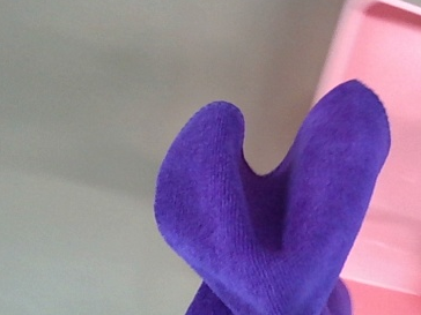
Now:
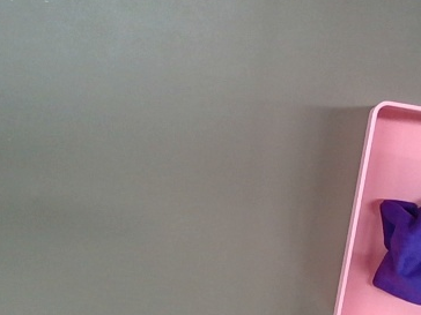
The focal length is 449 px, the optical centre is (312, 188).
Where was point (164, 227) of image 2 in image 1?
[48, 126]
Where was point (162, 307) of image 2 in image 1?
[51, 223]
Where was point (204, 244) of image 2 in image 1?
[103, 153]
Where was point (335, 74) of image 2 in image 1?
out of view
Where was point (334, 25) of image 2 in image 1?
out of view
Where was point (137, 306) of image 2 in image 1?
[18, 218]
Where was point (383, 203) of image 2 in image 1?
hidden
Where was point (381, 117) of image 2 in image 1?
[361, 10]
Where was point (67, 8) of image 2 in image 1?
out of view
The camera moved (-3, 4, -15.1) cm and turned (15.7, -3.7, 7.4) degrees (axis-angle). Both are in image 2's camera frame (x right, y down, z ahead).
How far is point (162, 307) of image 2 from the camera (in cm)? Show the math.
In image 1: (51, 223)
Lens distortion: small
Without the rotation = (51, 223) rotated by (-15.7, 3.7, -7.4) degrees = (87, 383)
Disparity in y = 383 - 307 = 76 px
Pixels from centre = 383 - 188 = 195 px
Depth = (focal length * move down - pixels from centre * move ahead) / disparity = (449 * 4 - 195 * (-15.1)) / 76 = (1796 - (-2944.5)) / 76 = 4740.5 / 76 = 62.4 cm
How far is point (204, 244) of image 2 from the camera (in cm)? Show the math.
In image 1: (103, 153)
Lens distortion: small
Without the rotation = (103, 153) rotated by (-15.7, 3.7, -7.4) degrees = (138, 302)
Disparity in x = 138 - 204 = -66 px
Pixels from centre = 138 - 312 = -174 px
Depth = (focal length * move right - pixels from centre * move ahead) / disparity = (449 * (-3) - (-174) * (-15.1)) / (-66) = (-1347 - 2627.4) / (-66) = -3974.4 / (-66) = 60.2 cm
